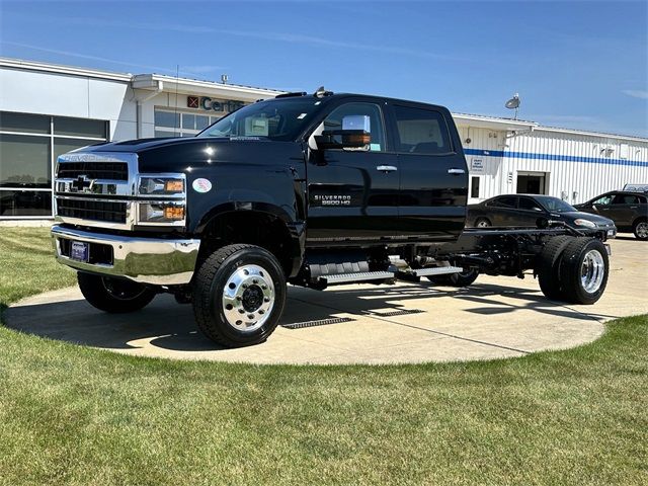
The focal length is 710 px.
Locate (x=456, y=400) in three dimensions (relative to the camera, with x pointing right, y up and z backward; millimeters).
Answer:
(858, -1023, -4629)

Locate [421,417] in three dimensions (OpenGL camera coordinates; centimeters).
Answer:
(59, -105, -429)

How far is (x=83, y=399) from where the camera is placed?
4.38 m

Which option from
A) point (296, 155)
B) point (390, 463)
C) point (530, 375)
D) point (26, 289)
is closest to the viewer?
point (390, 463)

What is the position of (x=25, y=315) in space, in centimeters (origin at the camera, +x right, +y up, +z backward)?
(-313, -76, -747)

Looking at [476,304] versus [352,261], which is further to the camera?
[476,304]

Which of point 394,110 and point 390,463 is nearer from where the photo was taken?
point 390,463

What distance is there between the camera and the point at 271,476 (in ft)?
11.3

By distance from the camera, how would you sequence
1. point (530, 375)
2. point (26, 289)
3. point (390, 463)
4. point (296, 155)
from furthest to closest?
1. point (26, 289)
2. point (296, 155)
3. point (530, 375)
4. point (390, 463)

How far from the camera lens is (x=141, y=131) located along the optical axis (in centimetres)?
2155

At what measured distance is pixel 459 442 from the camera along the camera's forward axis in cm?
390

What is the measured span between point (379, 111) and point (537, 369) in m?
3.22

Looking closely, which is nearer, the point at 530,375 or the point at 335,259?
the point at 530,375

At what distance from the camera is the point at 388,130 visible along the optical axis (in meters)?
7.41

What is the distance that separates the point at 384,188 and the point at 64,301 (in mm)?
4136

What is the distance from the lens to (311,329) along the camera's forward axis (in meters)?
7.14

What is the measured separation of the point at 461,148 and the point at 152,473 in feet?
18.9

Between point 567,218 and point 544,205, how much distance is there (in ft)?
5.42

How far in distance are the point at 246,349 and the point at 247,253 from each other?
83 centimetres

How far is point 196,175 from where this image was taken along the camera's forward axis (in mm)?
5715

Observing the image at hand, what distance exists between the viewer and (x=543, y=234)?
32.0 ft

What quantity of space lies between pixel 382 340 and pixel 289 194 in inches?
63.7

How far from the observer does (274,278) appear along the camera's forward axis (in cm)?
621
